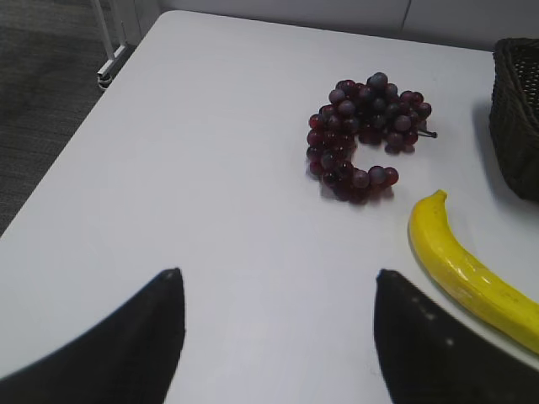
Compared with the jaws, the grape near x=362, y=135 is off to the right.
In the pointing direction, the distance still to close between the jaws and the grape near x=362, y=135 is 403mm.
